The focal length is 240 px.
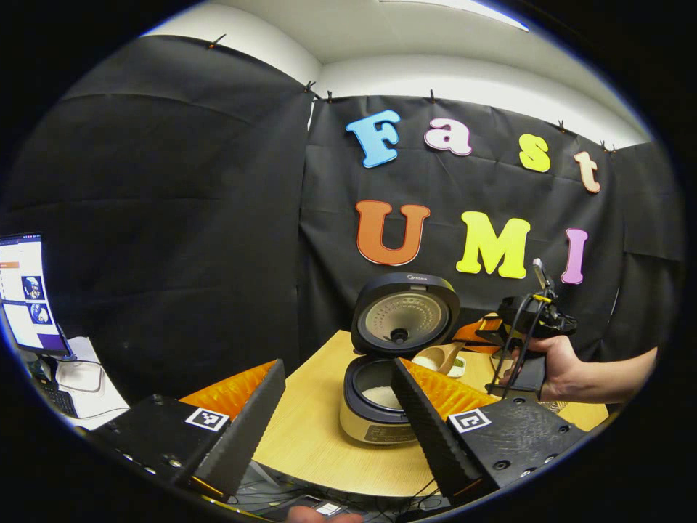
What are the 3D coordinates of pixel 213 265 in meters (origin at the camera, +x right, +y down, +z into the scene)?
(-0.436, 0.013, 0.661)

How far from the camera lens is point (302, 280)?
105.7 cm

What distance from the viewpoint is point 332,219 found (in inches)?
39.99

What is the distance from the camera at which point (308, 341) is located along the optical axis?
107.7cm

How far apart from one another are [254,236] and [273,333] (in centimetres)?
47.2

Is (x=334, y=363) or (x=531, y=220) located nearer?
(x=334, y=363)

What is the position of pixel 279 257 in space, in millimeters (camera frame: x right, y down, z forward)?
(-286, -19, 927)

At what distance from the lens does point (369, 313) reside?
450mm

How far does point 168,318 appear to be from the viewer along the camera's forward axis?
1.700 feet

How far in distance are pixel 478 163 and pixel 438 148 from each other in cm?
19.6

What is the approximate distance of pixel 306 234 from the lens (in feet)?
3.35

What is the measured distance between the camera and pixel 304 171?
992 mm

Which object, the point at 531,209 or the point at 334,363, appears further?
the point at 531,209

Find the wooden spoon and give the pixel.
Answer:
(438, 357)

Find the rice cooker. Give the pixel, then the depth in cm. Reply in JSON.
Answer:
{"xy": [372, 425], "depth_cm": 30.2}

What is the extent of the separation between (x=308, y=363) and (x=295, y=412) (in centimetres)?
23.0

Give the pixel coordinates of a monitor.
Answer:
[22, 290]

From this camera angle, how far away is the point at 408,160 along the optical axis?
3.078 ft

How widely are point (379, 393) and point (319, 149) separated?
1.13 m

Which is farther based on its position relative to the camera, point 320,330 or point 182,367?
point 320,330
